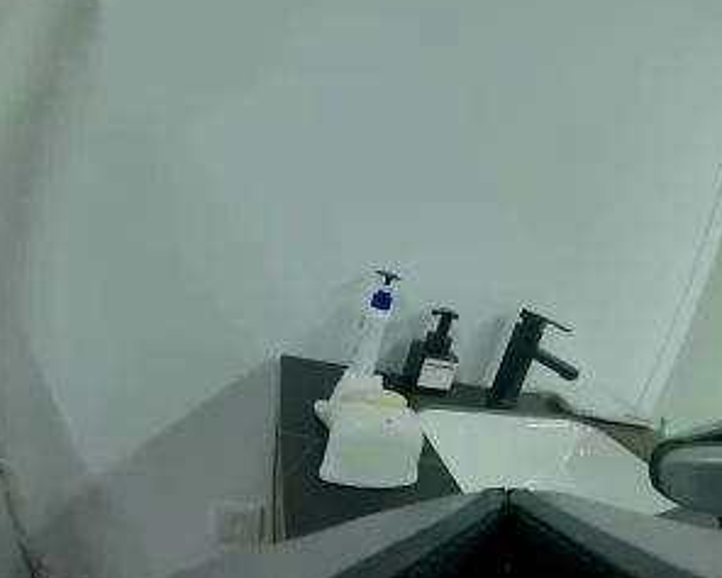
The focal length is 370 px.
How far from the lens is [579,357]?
714 mm

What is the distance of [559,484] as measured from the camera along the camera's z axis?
56.0 centimetres

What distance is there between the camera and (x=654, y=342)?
751mm

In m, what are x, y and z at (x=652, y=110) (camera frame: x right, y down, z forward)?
(0.615, -0.429, 0.610)

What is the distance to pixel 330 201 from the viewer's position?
58.1cm

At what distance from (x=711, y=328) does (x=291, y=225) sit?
1487 millimetres

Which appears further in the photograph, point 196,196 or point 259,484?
point 259,484

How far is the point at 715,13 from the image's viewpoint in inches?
22.24

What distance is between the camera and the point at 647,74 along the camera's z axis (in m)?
0.590

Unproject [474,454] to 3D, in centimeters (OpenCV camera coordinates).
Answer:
(17.0, 27.2, 54.4)

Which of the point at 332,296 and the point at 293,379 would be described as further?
the point at 332,296

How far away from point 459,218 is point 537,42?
367mm

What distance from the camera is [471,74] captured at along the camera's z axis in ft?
1.835

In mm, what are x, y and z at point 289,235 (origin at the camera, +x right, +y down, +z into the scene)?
(-109, -80, 583)

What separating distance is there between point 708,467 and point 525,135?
639 mm

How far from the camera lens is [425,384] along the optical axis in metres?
0.589

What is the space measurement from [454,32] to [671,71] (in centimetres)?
56.7

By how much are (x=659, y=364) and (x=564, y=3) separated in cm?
93.4

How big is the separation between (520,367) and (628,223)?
425mm

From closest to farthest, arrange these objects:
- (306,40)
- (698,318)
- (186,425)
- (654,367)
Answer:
(306,40) → (186,425) → (654,367) → (698,318)

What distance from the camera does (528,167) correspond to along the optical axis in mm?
607

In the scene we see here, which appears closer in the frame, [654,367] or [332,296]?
[332,296]

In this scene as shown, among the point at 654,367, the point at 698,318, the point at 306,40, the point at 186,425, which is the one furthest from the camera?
the point at 698,318
